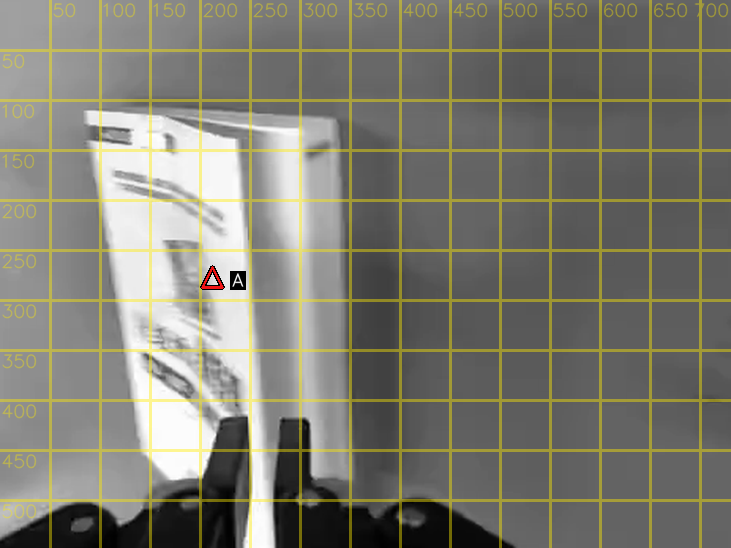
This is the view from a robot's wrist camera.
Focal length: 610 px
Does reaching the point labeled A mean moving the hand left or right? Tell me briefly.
Left.
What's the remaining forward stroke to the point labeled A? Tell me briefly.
Looks like 13.2 cm.
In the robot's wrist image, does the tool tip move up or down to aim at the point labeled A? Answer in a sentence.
Go up.
